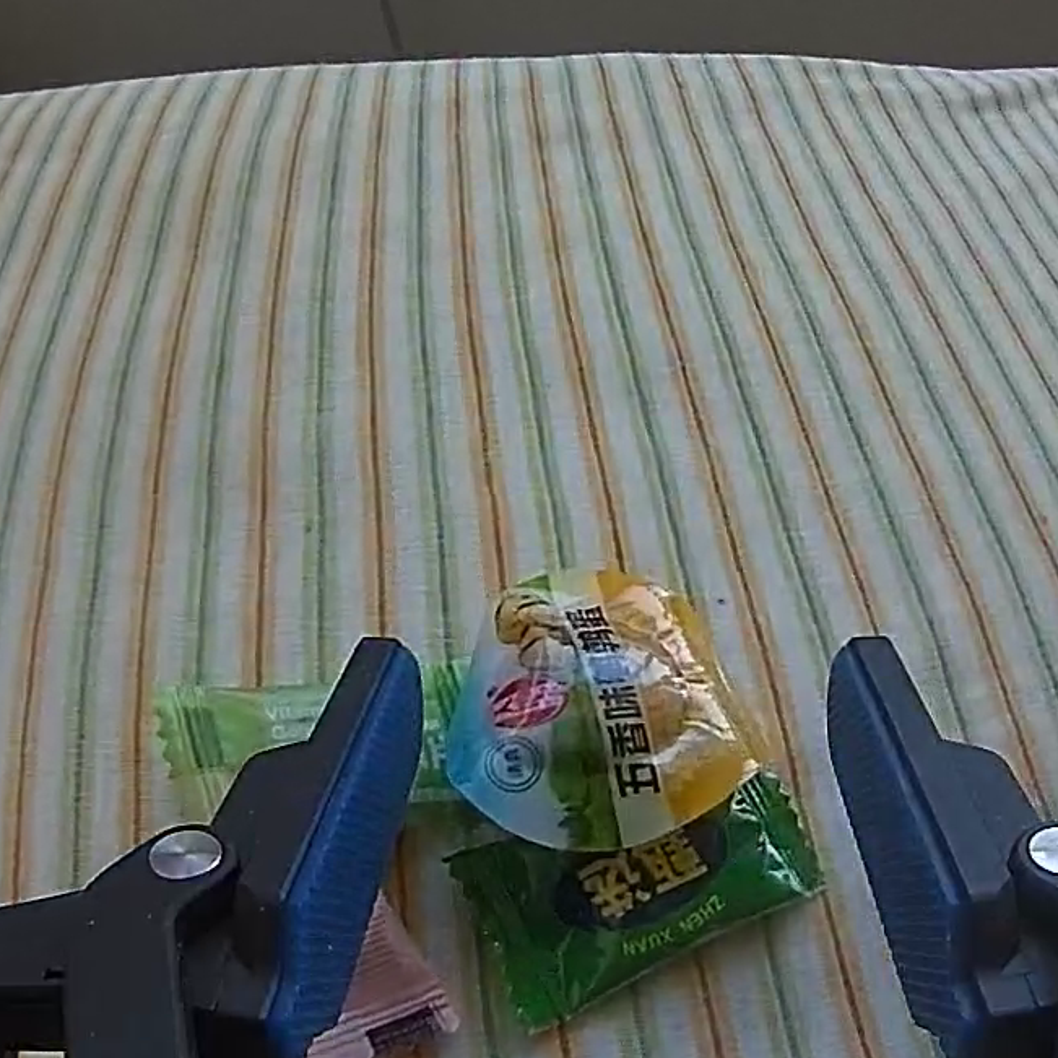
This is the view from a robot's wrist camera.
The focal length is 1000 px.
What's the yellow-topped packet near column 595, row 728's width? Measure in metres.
0.04m

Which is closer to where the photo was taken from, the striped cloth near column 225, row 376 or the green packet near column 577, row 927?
the green packet

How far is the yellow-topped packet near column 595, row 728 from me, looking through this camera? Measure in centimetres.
12cm

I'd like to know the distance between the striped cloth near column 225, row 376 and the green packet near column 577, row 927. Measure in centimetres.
11cm

